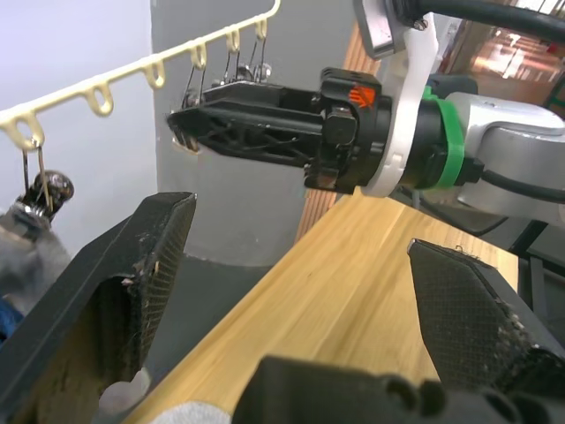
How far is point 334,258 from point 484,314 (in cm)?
39.4

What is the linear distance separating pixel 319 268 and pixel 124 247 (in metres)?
0.40

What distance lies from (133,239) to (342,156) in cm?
11.1

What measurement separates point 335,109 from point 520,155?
0.09 metres

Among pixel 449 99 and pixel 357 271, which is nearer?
pixel 449 99

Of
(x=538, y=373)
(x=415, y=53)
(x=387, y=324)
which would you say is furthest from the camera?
(x=387, y=324)

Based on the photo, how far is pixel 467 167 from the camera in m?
0.17

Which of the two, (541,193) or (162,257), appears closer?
(162,257)

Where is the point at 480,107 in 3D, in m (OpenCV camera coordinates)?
(0.095, -0.051, 0.166)

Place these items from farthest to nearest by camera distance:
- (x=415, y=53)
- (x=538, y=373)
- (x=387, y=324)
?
(x=387, y=324) > (x=415, y=53) > (x=538, y=373)

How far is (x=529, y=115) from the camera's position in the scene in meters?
0.17

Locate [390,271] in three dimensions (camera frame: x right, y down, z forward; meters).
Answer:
(0.135, 0.075, 0.435)

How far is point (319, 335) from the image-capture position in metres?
0.36

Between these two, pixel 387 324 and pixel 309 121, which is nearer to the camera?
pixel 309 121

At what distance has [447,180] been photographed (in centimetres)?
16.8

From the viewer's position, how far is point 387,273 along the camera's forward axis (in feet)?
1.42

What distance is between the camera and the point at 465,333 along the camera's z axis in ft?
0.24

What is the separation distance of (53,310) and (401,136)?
0.14 meters

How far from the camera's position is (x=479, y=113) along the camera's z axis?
164 mm

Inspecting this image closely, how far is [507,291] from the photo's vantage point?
0.07 m

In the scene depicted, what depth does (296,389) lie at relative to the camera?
0.127 ft

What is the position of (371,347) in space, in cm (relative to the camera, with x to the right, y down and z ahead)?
(8.9, 13.7, 34.9)
